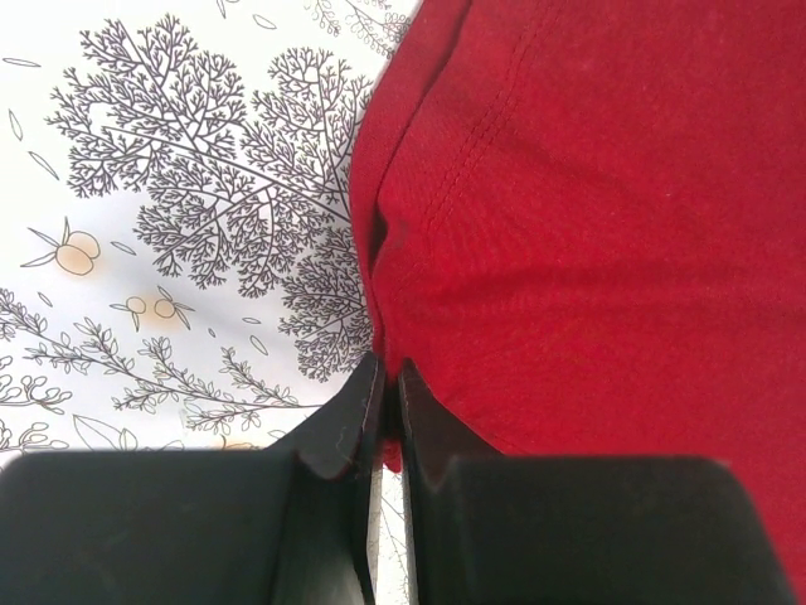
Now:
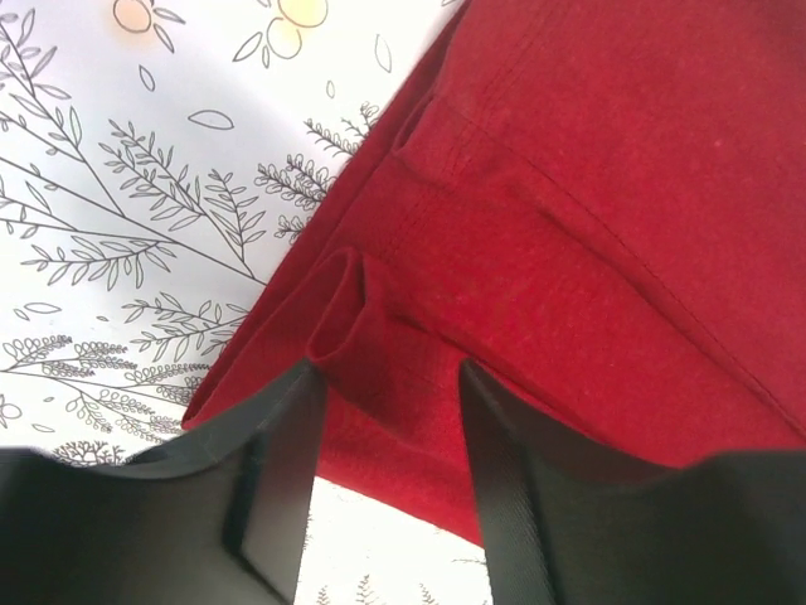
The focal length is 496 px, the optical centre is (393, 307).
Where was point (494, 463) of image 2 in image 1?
on the gripper
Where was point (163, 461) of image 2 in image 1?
on the gripper
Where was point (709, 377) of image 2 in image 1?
out of view
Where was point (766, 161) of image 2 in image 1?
out of view
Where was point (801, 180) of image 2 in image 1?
out of view
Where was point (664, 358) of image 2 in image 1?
out of view
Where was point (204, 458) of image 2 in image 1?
on the gripper
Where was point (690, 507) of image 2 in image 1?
on the gripper
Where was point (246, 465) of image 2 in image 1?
on the gripper
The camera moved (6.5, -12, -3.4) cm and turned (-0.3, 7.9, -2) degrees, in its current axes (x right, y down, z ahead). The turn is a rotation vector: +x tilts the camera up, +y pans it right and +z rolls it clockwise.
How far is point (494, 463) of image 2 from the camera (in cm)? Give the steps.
Same point in image 1: it moves with the camera, so can't triangulate
Estimated depth ≈ 9.5 cm
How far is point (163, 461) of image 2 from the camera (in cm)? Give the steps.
Same point in image 1: it moves with the camera, so can't triangulate
Estimated depth ≈ 7.0 cm
